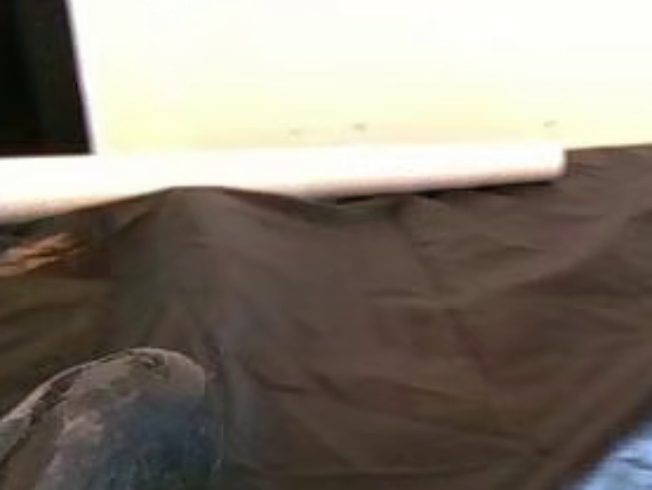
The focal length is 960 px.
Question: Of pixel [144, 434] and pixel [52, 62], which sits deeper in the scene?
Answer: pixel [52, 62]

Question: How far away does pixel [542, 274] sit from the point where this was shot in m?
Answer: 0.479

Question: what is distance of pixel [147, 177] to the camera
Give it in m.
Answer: 0.557

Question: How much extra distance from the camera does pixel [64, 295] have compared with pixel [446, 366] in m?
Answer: 0.079

